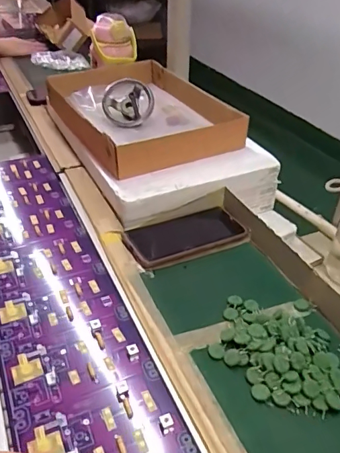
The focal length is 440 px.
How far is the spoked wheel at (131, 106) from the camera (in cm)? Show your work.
Opposite edges: (101, 102), (155, 102)
Actual span ~ 10.0 cm
Span in pixels = 155 - 101 = 54 px
Distance = focal length * actual span / span in pixels = 440 * 10.0 / 54 = 81.5 cm
